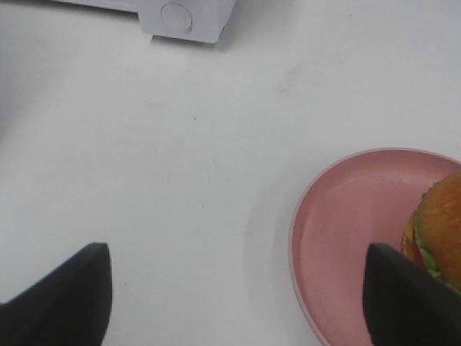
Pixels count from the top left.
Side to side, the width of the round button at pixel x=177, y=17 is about 0.033 meters.
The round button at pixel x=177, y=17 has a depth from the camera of 0.487 meters.
